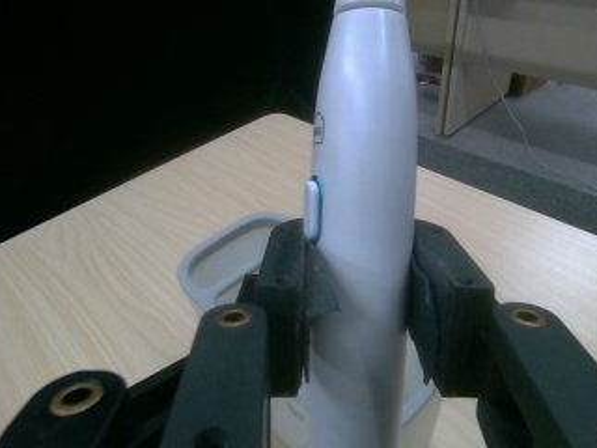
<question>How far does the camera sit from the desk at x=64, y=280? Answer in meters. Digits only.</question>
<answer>0.395</answer>
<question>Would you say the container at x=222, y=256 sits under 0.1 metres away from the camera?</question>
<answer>no</answer>
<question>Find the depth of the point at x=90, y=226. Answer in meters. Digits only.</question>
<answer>0.454</answer>
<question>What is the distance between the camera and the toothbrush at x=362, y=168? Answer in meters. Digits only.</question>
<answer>0.084</answer>
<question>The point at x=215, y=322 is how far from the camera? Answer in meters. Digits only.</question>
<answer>0.068</answer>
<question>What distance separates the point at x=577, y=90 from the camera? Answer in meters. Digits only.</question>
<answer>1.866</answer>
